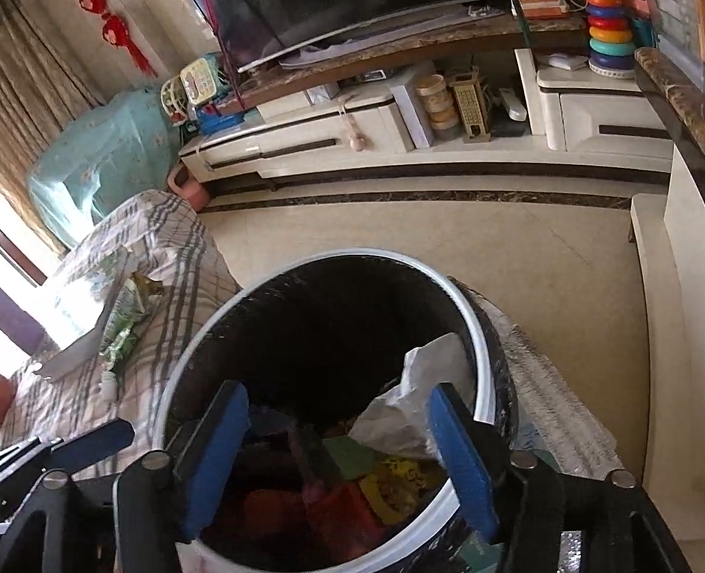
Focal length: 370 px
Input: closer one? pixel (576, 240) / pixel (576, 332)
Output: pixel (576, 332)
Input: Tell me the distance from the viewpoint to pixel (143, 2). No need to be exact.
Output: around 114 centimetres
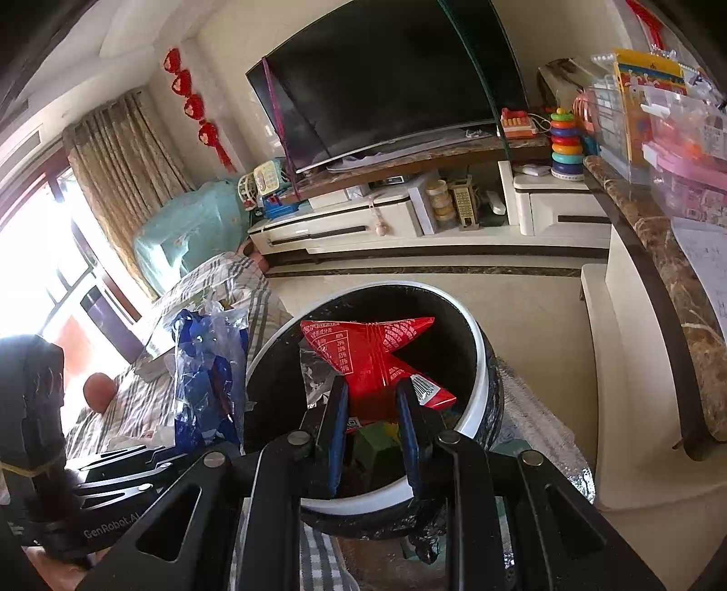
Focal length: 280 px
Input: closer one? pixel (480, 141) / pixel (166, 368)
Output: pixel (166, 368)
Input: Tell me the distance from the viewpoint to pixel (425, 243). No need to be exact.
Output: around 104 centimetres
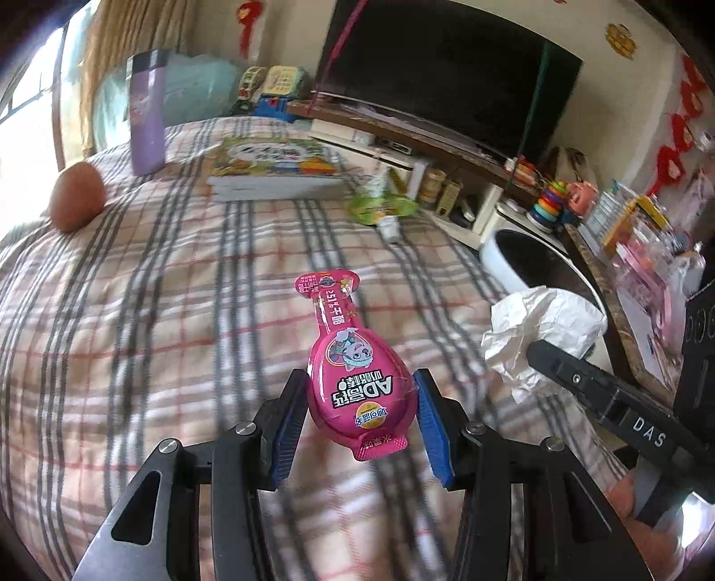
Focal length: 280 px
Input: closer one? pixel (326, 332) / pixel (196, 355)
Output: pixel (326, 332)
Input: Tell me the distance from the viewpoint to pixel (223, 377). No need to be exact.
Output: around 15 centimetres
